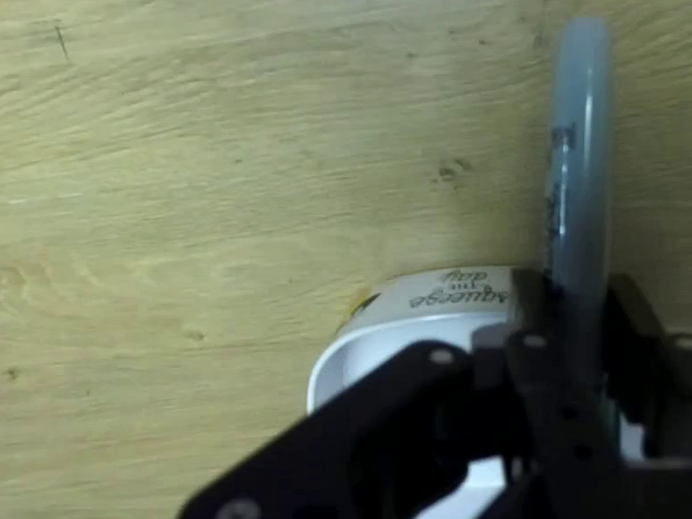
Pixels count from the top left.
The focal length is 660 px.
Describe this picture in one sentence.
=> A black gripper holds a grey marker beside a white cup with writing on it, above a light wood-grain surface.
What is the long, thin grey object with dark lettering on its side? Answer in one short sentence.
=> It is a marker.
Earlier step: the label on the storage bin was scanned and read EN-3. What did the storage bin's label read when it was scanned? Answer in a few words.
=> EN-3
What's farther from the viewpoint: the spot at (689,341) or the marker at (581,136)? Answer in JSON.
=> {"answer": "marker at (581,136)"}
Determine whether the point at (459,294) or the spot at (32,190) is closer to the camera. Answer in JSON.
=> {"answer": "point at (459,294)"}
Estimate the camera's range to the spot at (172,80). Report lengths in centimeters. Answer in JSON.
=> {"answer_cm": 34.6}
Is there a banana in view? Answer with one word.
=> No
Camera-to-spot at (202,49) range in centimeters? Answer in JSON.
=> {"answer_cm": 33.7}
